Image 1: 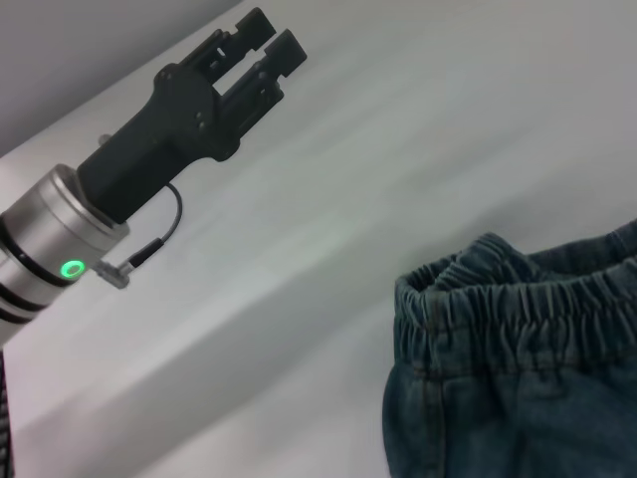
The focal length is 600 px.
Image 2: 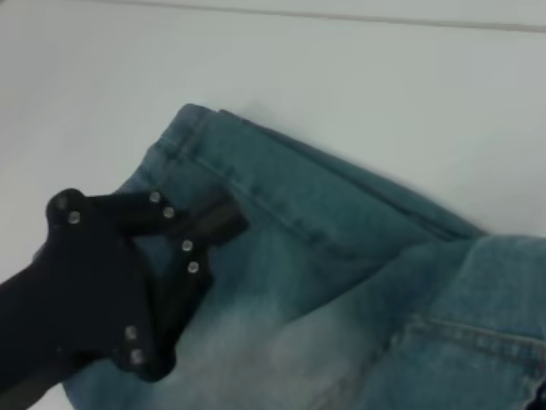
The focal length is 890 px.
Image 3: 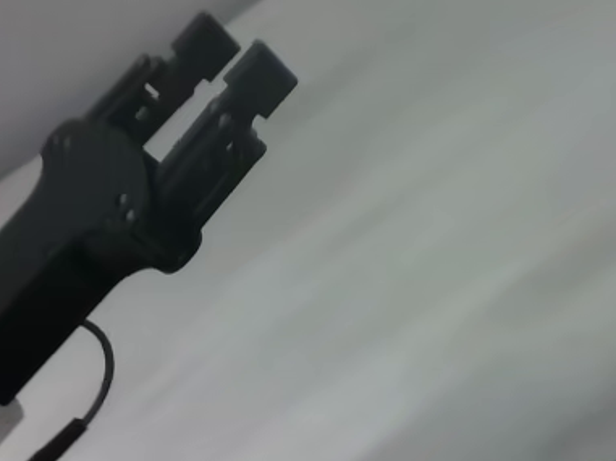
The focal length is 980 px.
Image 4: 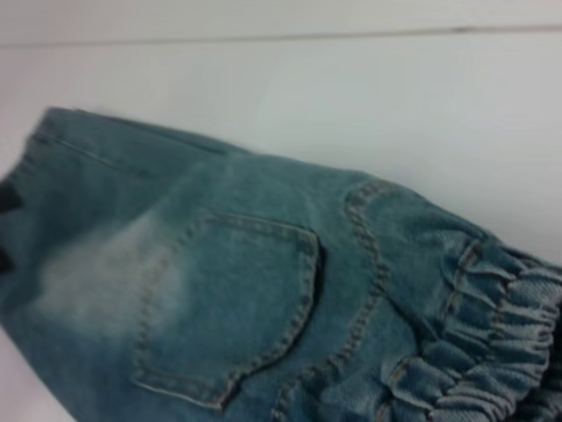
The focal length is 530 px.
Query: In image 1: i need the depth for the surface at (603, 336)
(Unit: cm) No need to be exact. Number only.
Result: 32
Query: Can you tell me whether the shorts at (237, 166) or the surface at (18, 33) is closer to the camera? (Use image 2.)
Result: shorts at (237, 166)
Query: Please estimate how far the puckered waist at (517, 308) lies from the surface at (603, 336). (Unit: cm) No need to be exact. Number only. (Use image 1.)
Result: 4
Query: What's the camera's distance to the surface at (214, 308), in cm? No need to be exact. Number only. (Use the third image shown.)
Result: 49
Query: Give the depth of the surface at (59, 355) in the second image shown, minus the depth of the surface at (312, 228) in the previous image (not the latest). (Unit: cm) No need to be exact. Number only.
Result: -14
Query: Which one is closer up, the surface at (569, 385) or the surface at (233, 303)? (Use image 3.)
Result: surface at (569, 385)
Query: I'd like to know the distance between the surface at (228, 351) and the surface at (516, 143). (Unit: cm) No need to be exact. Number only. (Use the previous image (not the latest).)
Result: 17
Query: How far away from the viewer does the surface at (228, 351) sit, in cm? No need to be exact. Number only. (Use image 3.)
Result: 47
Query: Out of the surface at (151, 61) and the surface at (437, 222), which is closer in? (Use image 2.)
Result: surface at (437, 222)
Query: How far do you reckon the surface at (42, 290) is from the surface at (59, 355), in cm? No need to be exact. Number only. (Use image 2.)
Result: 3
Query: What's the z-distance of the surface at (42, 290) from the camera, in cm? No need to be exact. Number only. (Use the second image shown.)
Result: 36
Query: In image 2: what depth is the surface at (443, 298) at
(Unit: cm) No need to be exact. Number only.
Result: 40
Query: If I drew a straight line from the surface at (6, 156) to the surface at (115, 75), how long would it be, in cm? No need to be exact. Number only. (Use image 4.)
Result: 15
